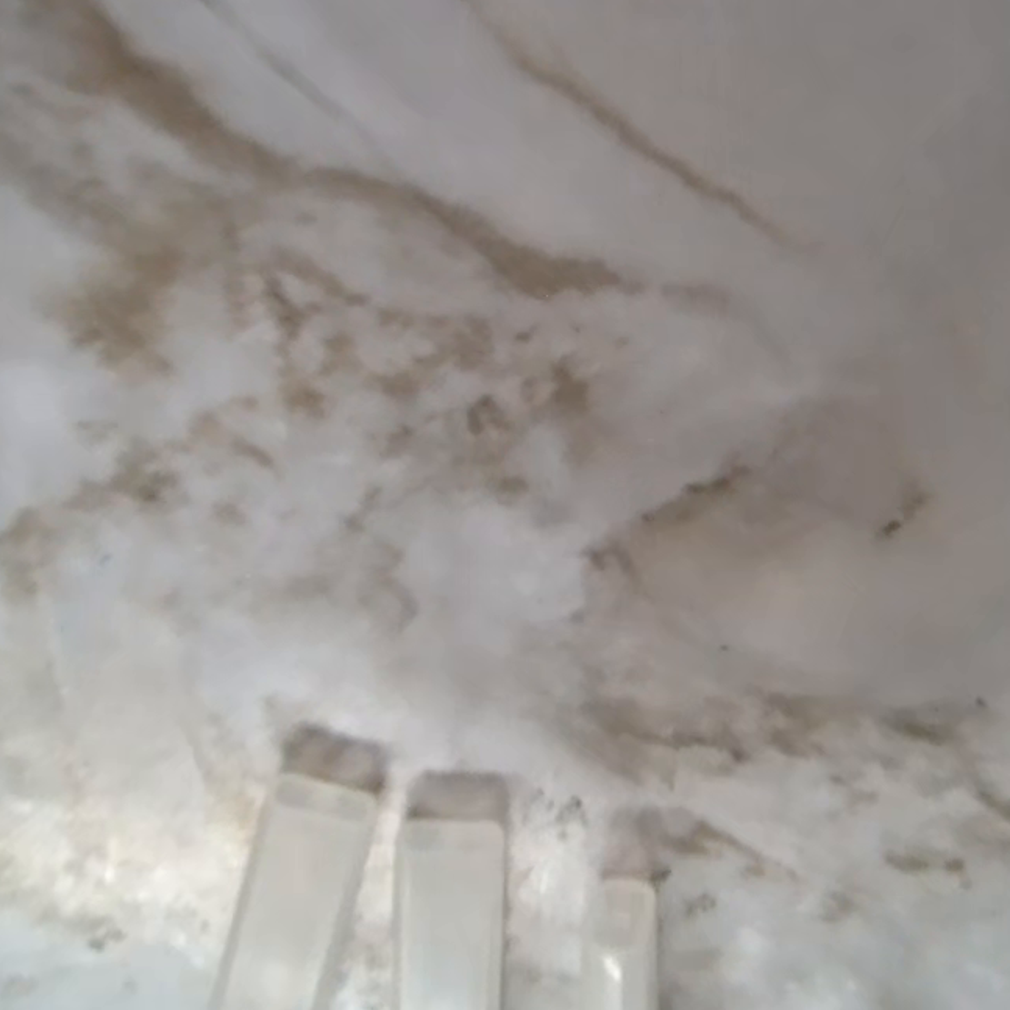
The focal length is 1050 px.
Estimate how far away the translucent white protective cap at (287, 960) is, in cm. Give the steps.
Physical span ≈ 1.3 cm
Edge pixels: (227, 943), (336, 974)
Span in pixels = √((336 − 227)² + (974 − 943)²) = 113 px
Distance = focal length × physical span ÷ span in pixels = 1050 × 1.3 ÷ 113 = 12.1 cm
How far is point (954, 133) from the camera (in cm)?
9.5
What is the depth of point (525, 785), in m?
0.115
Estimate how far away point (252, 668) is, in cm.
10.8
